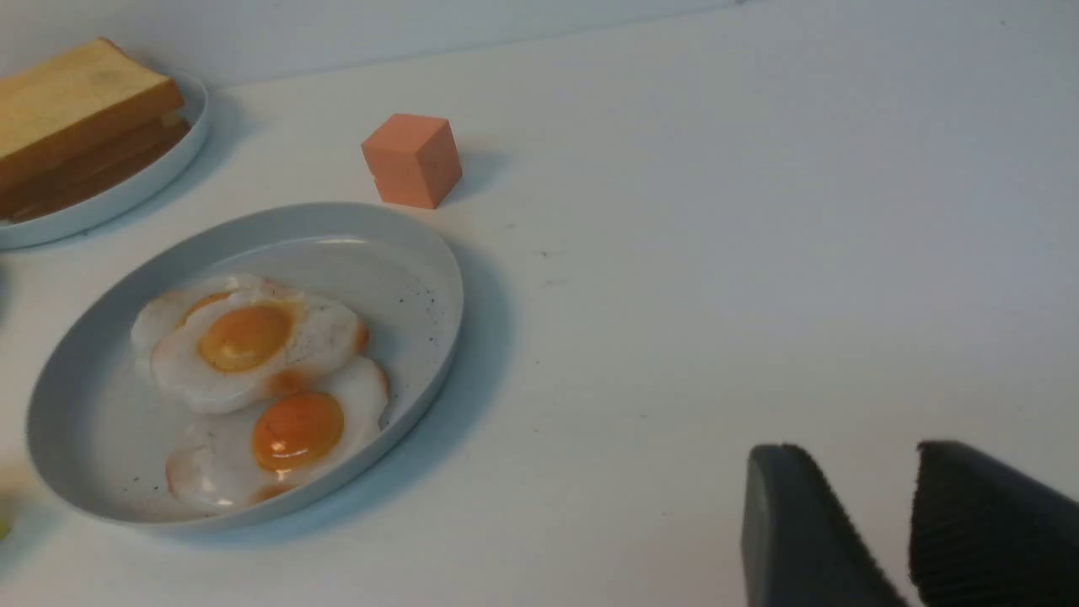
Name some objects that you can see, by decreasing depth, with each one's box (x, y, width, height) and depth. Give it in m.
- bread slice: [0, 113, 188, 103]; 0.466 m
- bread slice: [0, 39, 184, 153]; 0.454 m
- bread slice: [0, 122, 189, 101]; 0.448 m
- gray plate: [0, 70, 210, 180]; 0.441 m
- orange cube: [362, 114, 100, 95]; 0.387 m
- fried egg: [131, 274, 153, 89]; 0.361 m
- gray plate: [26, 203, 438, 328]; 0.319 m
- fried egg: [150, 288, 218, 126]; 0.317 m
- fried egg: [166, 357, 223, 156]; 0.296 m

